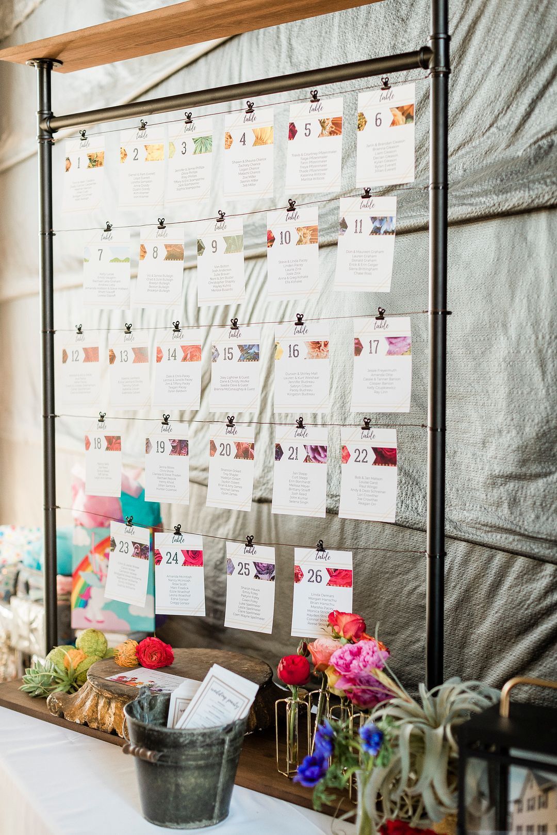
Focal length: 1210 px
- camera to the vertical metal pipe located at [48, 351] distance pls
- about 224.4cm
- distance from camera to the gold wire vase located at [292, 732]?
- about 186.4cm
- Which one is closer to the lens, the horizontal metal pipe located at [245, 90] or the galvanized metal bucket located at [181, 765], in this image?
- the galvanized metal bucket
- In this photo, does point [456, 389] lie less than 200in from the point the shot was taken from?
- yes
